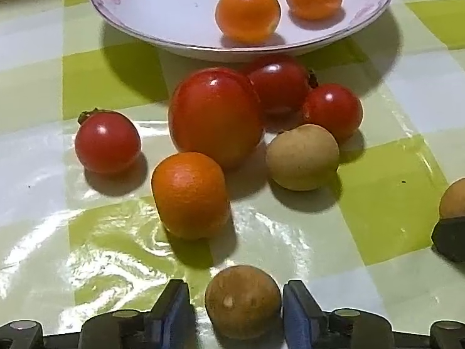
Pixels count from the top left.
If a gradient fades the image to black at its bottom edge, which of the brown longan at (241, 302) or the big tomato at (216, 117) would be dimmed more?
the brown longan

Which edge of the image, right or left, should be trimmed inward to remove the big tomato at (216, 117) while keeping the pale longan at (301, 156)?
left

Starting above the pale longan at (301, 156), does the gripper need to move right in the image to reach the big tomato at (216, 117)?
no

